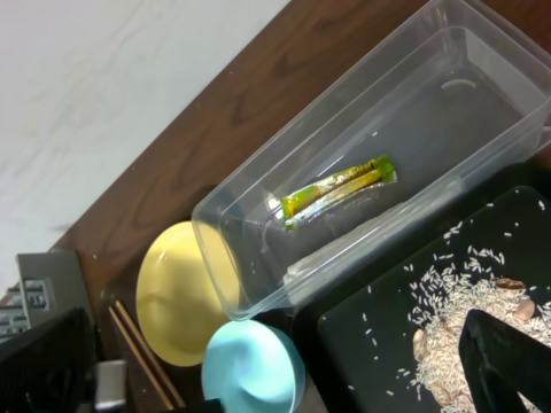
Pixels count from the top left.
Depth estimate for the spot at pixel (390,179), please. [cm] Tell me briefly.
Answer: Close to 37.6 centimeters.
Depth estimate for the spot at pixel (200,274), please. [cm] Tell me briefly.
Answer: Close to 50.1 centimeters.
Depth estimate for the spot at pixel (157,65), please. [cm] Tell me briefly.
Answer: Close to 50.6 centimeters.
